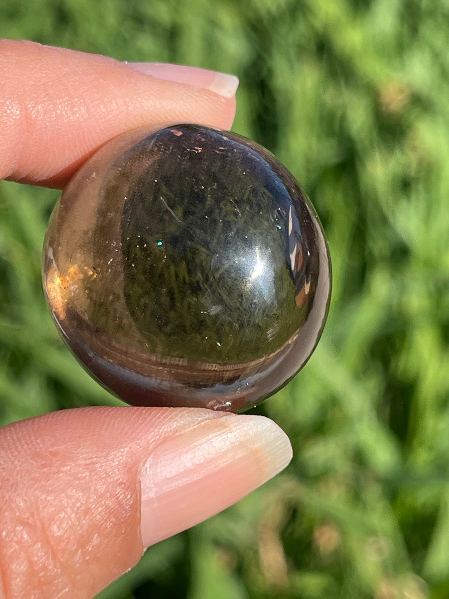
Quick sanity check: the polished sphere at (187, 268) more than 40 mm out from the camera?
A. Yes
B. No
A.
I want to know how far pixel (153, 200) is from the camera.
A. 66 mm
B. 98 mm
B.
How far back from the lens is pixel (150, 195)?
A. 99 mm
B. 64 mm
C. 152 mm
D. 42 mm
A.
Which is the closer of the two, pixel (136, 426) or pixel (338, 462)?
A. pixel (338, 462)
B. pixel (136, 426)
B.
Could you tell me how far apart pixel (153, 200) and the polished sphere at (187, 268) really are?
7 mm.
